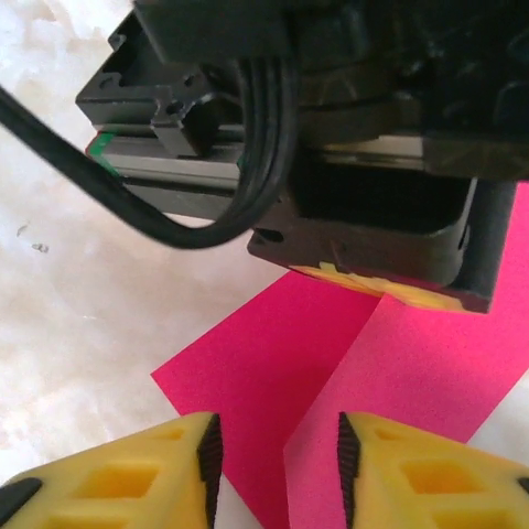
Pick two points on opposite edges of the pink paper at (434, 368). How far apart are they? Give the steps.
Physical size ≈ 6.3 cm
Edges: (371, 316), (488, 413)
Size in the image = √((488 − 371)² + (413 − 316)²) = 152 px
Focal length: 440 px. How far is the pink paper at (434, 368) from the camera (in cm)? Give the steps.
Distance from the camera = focal length × physical size ÷ size in the image = 440 × 6.3 ÷ 152 = 18.2 cm
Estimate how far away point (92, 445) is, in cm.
14.3
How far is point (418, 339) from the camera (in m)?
0.180
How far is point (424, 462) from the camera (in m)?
0.070
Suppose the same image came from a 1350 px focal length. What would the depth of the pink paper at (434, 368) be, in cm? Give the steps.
Distance from the camera = focal length × physical size ÷ size in the image = 1350 × 6.3 ÷ 152 = 56.0 cm
